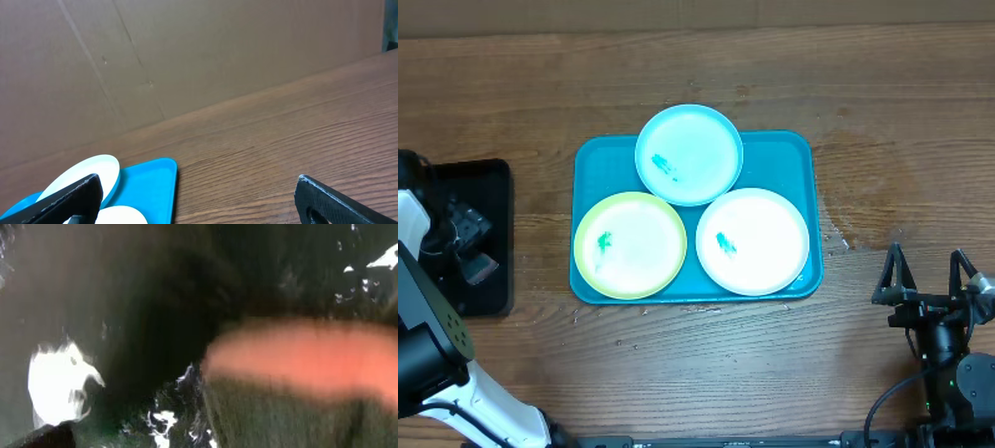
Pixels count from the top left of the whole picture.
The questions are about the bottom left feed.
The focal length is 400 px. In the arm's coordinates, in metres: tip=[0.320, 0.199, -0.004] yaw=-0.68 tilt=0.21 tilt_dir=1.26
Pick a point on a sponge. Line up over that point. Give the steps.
Sponge: at (319, 369)
Going straight down, the gripper lands at: (255, 443)
Offset right in the image ~ 0.014 m
Offset up in the image ~ 0.024 m
Image right, in the arm's axes = (cos(yaw), sin(yaw)) = (cos(-0.68), sin(-0.68)) = (0.778, -0.629)
Image up, in the arm's axes = (-sin(yaw), cos(yaw)) = (0.629, 0.778)
Move = offset right * image right + offset up * image up = 0.014 * (0.778, -0.629) + 0.024 * (0.629, 0.778) = (0.026, 0.010) m
Target = tip + move = (0.320, 0.199) + (0.026, 0.010) = (0.346, 0.209) m
Distance to move = sqrt(0.026**2 + 0.010**2) = 0.028 m
Lined up before moving (within 0.02 m)? 0.028 >= 0.02, so no
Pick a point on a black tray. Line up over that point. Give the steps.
Black tray: at (13, 240)
Going straight down, the gripper lands at: (255, 443)
Offset right in the image ~ -0.056 m
Offset up in the image ~ 0.047 m
Image right, in the arm's axes = (cos(yaw), sin(yaw)) = (cos(-0.68), sin(-0.68)) = (0.778, -0.629)
Image up, in the arm's axes = (-sin(yaw), cos(yaw)) = (0.629, 0.778)
Move = offset right * image right + offset up * image up = -0.056 * (0.778, -0.629) + 0.047 * (0.629, 0.778) = (-0.014, 0.072) m
Target = tip + move = (0.320, 0.199) + (-0.014, 0.072) = (0.306, 0.271) m
Distance to move = sqrt((-0.014)**2 + 0.072**2) = 0.073 m
Lined up before moving (within 0.02 m)? 0.073 >= 0.02, so no
